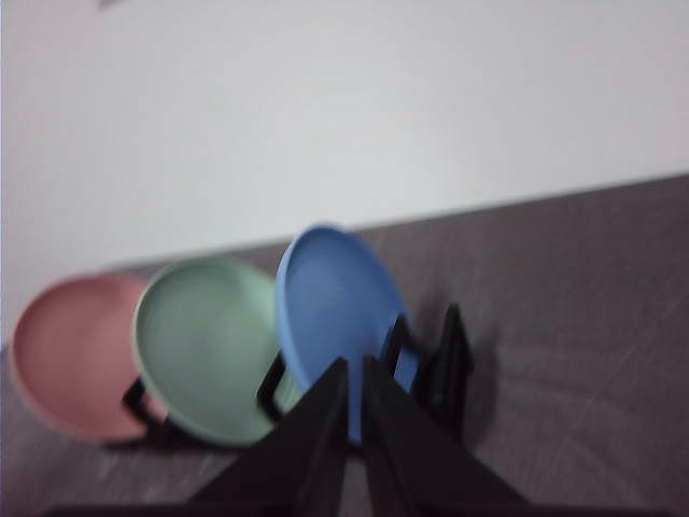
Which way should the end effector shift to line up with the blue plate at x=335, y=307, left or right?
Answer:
Left
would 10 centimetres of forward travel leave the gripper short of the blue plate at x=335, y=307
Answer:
Yep
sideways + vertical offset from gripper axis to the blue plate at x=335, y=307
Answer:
Left: 1.7 centimetres and down: 13.2 centimetres
